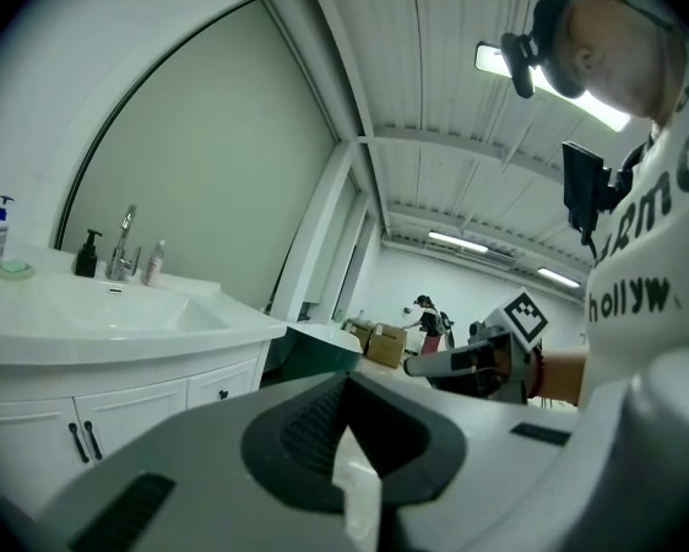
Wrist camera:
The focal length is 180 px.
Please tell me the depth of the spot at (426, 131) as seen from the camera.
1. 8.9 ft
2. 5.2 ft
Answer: 2.
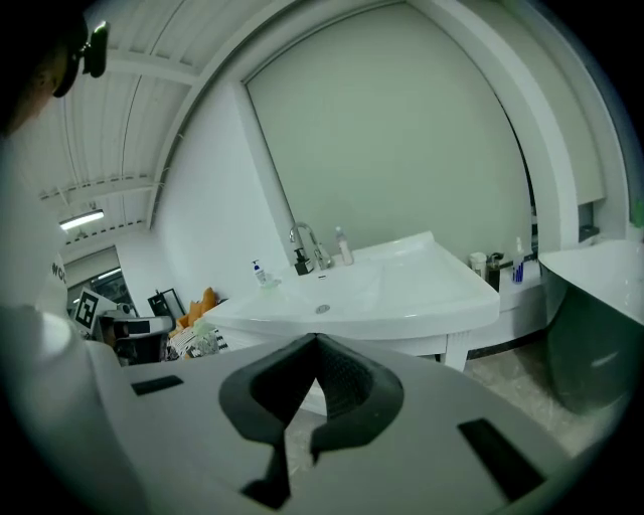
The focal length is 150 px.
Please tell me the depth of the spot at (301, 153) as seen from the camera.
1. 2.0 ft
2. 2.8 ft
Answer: 2.
